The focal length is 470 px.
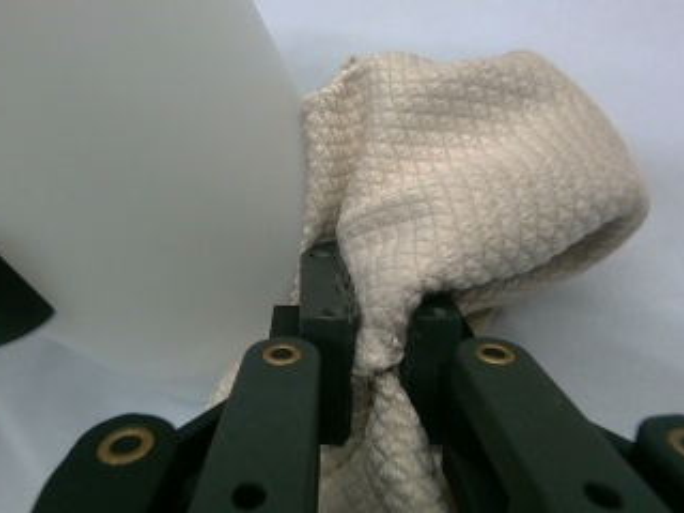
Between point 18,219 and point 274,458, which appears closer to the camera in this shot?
point 274,458

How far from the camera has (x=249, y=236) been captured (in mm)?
129

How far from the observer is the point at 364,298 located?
8.7 centimetres

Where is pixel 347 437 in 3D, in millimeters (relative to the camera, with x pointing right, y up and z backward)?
(1, -33, -85)

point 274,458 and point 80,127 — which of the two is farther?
point 80,127

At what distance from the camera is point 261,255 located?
12.9 cm

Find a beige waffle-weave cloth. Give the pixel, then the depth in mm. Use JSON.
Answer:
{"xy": [479, 182], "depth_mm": 91}

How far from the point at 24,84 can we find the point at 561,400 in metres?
0.107

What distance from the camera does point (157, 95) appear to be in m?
0.101

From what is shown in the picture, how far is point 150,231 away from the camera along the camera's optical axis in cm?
11.6

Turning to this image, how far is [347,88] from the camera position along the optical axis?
0.379 feet

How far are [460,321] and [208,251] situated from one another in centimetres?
7.5

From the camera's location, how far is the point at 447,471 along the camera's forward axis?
0.073 m

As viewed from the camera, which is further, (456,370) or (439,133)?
(439,133)

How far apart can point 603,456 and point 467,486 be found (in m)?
0.020

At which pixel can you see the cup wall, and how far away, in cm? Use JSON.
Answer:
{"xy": [84, 161], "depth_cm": 9.9}

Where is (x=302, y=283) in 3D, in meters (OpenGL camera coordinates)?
(-0.008, -0.005, -0.091)

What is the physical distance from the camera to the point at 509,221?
0.088 metres

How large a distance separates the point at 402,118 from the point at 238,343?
90 millimetres
